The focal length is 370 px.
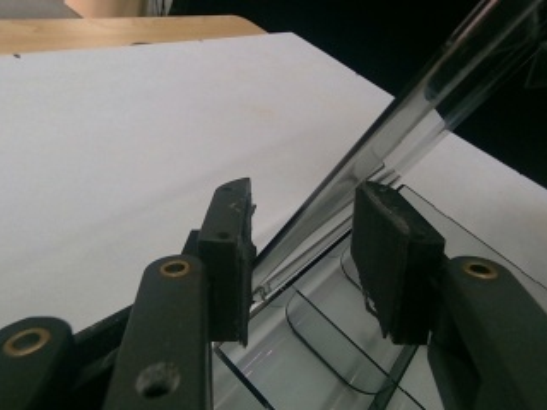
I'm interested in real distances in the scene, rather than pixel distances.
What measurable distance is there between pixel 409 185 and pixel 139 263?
257mm

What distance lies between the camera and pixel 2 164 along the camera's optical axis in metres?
0.20

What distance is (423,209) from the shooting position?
0.32 meters

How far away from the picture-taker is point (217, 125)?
0.31 meters

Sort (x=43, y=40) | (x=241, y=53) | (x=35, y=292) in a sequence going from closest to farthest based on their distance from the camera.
(x=35, y=292)
(x=43, y=40)
(x=241, y=53)

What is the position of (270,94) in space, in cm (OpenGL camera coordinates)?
(-0.3, 11.4, -38.2)

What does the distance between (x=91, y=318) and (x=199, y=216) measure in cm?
8.6

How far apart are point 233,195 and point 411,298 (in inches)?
1.93

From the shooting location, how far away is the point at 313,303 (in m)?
0.21

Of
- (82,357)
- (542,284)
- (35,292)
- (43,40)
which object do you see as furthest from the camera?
(43,40)

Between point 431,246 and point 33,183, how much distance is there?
8.07 inches

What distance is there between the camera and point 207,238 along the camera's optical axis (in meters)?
0.07

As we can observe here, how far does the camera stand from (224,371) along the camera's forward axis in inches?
6.37

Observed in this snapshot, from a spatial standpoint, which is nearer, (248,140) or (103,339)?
(103,339)

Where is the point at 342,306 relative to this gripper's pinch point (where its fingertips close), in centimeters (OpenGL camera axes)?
(3.2, -5.2, -10.0)

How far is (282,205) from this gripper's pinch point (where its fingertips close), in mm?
147

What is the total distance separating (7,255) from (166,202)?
85mm

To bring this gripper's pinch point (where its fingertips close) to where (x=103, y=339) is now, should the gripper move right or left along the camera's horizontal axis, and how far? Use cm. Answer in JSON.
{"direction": "left", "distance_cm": 3.7}

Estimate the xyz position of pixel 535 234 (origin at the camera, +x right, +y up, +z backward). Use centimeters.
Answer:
(25.4, -2.9, -36.2)

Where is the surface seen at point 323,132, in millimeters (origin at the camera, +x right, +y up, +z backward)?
(49, 71, -364)

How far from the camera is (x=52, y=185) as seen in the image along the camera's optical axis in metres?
0.20

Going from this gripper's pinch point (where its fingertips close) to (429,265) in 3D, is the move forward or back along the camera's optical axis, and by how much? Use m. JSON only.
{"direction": "back", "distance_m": 0.039}

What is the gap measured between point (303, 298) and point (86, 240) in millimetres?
119

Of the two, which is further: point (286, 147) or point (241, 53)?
point (241, 53)

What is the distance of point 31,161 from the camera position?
20.8 cm

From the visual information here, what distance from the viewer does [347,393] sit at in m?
0.17

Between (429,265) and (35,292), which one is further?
(35,292)
